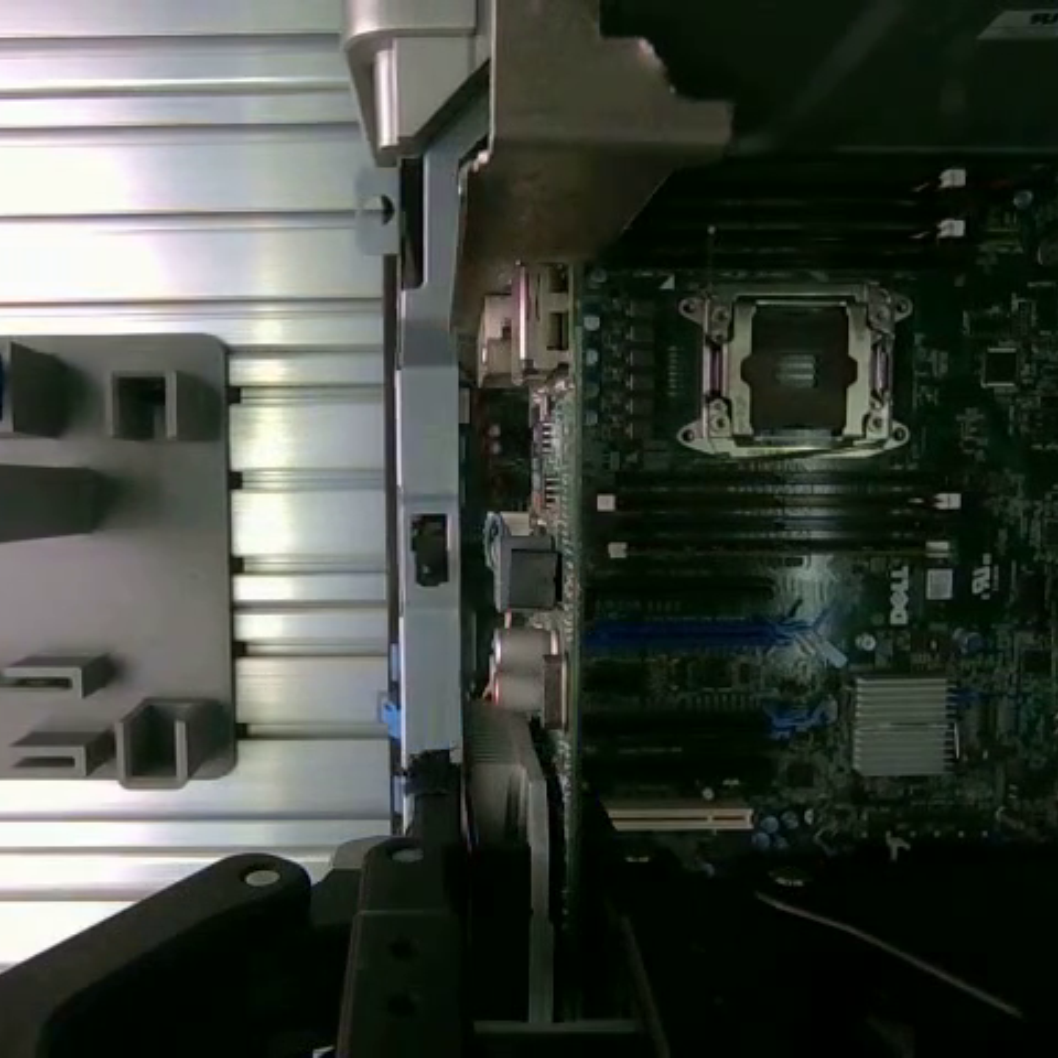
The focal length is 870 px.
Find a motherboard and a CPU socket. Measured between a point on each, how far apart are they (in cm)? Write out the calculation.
Motherboard: pixel (818, 494), depth ≈ 38.3 cm
CPU socket: pixel (799, 353), depth ≈ 37.8 cm
Gap in the image plane ≈ 6.2 cm
Depth gap = 38.3 − 37.8 = 0.5 cm
Distance = √(gap in the image plane² + depth gap²) = √(6.2² + 0.5²) = 6.2 cm
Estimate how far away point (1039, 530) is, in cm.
38.6
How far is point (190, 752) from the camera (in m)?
0.37
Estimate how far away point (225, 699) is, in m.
0.41
